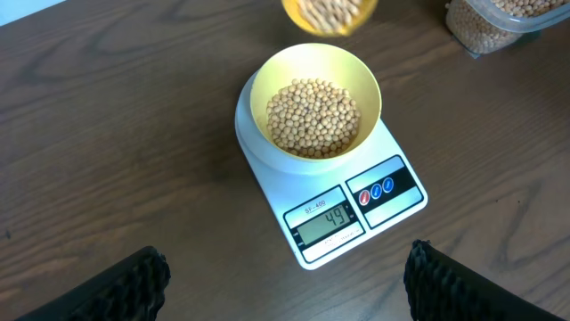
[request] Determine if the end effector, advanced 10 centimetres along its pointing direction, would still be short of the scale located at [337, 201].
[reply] yes
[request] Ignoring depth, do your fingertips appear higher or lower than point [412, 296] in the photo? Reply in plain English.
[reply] The fingertips are higher in the photo.
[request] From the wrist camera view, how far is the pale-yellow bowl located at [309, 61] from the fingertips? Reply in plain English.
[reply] The gap between the jaw tips and the pale-yellow bowl located at [309, 61] is about 24.1 centimetres.
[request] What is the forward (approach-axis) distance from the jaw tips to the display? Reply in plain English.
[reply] Looking down the gripper's axis, the fingertips are behind the display by 16.7 centimetres.
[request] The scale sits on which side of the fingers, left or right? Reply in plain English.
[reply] Measured against the claw, the scale lies right.
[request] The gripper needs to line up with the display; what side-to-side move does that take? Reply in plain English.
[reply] The horizontal offset in the image from the tool tip to the display is 4.7 centimetres right.
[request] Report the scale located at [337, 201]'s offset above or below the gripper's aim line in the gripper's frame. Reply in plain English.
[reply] The up/down move of the end effector in its own frame that lines it up with the scale located at [337, 201] is 9.5 centimetres down.
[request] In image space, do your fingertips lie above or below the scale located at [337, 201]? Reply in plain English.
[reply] In the picture, the fingertips are below the scale located at [337, 201].
